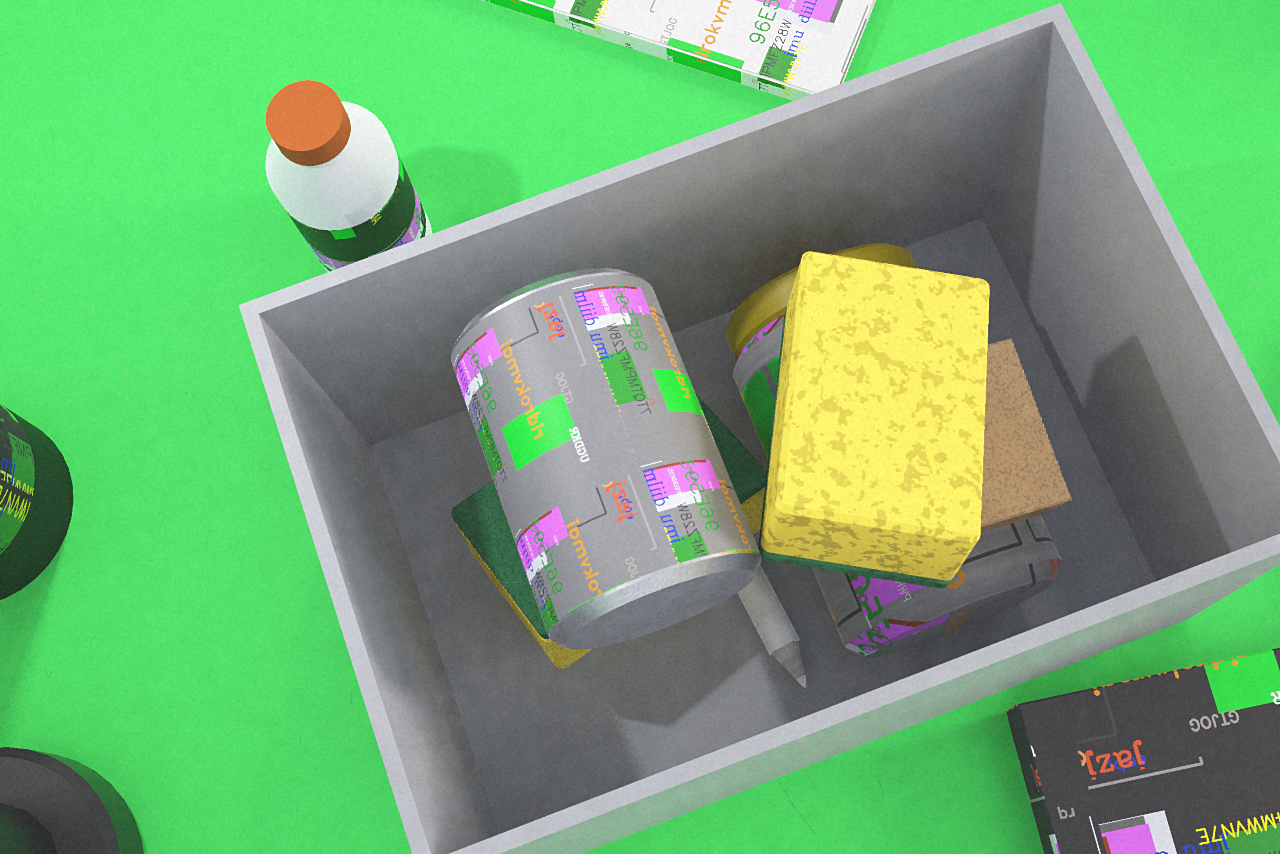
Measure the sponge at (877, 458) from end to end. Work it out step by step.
Physical size ≈ 10.5 cm
Edge pixels: (865, 576), (899, 266)
Size in the image = sqrt((899 - 865)^2 + (576 - 266)^2) = 312 px
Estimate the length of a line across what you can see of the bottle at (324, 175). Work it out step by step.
Physical size ≈ 5.0 cm
Edge pixels: (278, 198), (392, 144)
Size in the image = sqrt((392 - 278)^2 + (198 - 144)^2) = 126 px
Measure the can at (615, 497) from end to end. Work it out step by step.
Physical size ≈ 12.4 cm
Edge pixels: (530, 284), (667, 626)
Size in the image = sqrt((667 - 530)^2 + (626 - 284)^2) = 368 px
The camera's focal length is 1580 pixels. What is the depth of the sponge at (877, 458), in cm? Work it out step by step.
Depth = focal length * physical size / size in the image = 1580 * 10.5 / 312 = 53.2 cm
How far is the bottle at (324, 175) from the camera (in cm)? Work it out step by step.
Depth = focal length * physical size / size in the image = 1580 * 5.0 / 126 = 62.7 cm
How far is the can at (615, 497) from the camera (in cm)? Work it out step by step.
Depth = focal length * physical size / size in the image = 1580 * 12.4 / 368 = 53.2 cm
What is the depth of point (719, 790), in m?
0.580
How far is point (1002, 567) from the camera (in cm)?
57.2
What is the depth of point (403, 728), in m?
0.511
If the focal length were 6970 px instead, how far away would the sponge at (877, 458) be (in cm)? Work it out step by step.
Depth = focal length * physical size / size in the image = 6970 * 10.5 / 312 = 234.6 cm
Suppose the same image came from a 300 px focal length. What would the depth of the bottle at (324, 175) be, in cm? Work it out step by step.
Depth = focal length * physical size / size in the image = 300 * 5.0 / 126 = 11.9 cm
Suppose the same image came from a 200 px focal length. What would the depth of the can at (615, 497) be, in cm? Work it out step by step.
Depth = focal length * physical size / size in the image = 200 * 12.4 / 368 = 6.7 cm
